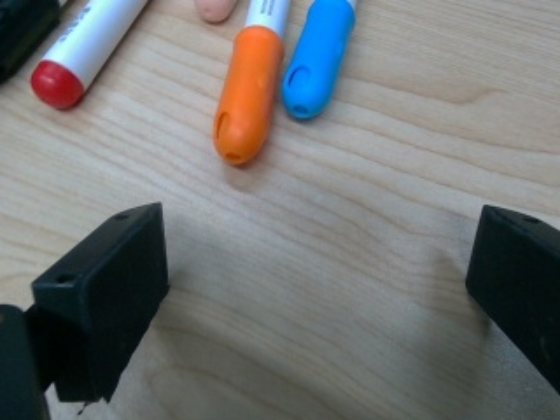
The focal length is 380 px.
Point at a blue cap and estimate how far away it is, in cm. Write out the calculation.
Location: (308, 83)
Edges: (296, 51), (340, 65)
Apparent size = √((340 − 296)² + (65 − 51)²) = 46 px
Actual size ≈ 1.5 cm
Distance = focal length × actual size / apparent size = 380 × 1.5 / 46 = 12.4 cm
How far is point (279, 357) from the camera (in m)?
0.094
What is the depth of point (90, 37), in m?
0.128
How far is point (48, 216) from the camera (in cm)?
11.3
